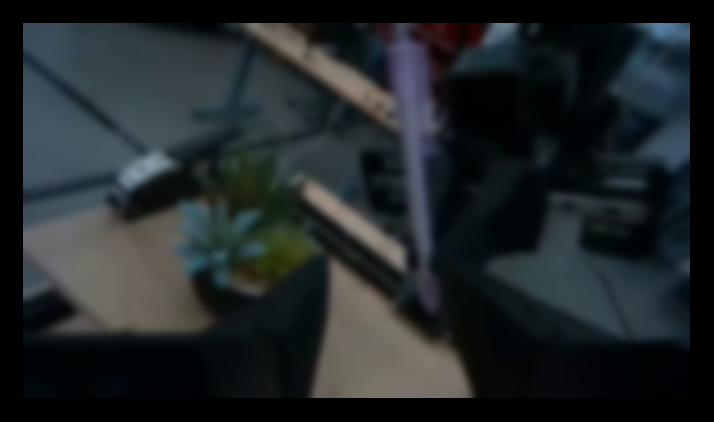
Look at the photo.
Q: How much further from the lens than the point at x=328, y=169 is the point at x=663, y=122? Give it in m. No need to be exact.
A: Approx. 1.0 metres.
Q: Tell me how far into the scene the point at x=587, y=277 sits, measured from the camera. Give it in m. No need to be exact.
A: Approx. 3.2 metres.
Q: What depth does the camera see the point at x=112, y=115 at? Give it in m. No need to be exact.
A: Approx. 1.8 metres.
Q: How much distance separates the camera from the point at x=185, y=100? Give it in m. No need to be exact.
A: Approx. 2.3 metres.
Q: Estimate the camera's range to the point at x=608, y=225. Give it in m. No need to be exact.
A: Approx. 0.2 metres.
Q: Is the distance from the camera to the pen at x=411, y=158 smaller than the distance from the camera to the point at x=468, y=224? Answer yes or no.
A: Yes.
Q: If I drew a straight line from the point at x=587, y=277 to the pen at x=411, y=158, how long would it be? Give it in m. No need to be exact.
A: Approx. 3.7 metres.
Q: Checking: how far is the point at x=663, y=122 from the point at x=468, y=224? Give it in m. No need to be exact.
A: Approx. 4.7 metres.
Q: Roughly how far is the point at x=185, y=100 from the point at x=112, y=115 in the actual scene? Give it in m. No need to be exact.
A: Approx. 0.6 metres.
